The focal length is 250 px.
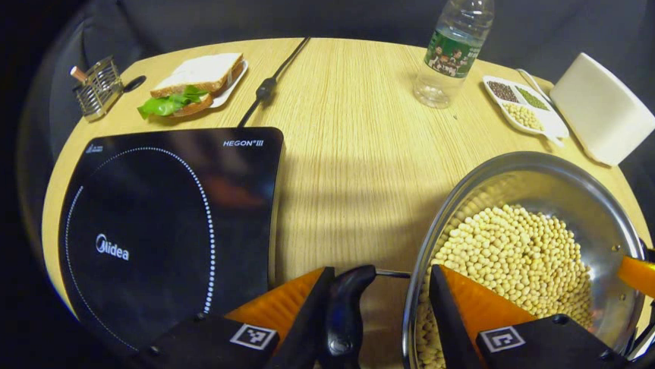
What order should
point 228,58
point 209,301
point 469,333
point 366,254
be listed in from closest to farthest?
point 469,333 < point 209,301 < point 366,254 < point 228,58

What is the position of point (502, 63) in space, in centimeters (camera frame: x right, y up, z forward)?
(40.3, 33.5, 39.9)

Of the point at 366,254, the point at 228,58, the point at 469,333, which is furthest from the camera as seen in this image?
the point at 228,58

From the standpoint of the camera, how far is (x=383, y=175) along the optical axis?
21.2cm

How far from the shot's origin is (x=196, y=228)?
0.136m

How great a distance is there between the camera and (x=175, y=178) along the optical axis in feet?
0.507

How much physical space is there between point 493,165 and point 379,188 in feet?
0.319

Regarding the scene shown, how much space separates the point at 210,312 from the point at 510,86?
53.1 cm

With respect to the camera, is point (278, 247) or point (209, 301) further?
point (278, 247)

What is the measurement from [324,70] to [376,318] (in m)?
0.341

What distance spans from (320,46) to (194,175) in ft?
1.156

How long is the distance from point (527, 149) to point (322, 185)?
0.273 m

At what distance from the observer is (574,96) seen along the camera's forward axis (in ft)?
0.801

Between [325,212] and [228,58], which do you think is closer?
[325,212]

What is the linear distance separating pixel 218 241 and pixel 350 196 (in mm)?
112

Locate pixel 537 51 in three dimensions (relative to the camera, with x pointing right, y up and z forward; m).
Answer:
(0.479, 0.368, 0.328)

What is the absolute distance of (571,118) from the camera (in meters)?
0.259

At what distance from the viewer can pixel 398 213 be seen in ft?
0.625

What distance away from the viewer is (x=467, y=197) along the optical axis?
14.4 centimetres

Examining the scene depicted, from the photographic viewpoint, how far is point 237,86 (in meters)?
0.293

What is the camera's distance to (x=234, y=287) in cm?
12.0

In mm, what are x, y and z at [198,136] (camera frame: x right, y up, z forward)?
(-108, 42, 176)

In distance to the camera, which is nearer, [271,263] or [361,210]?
[271,263]
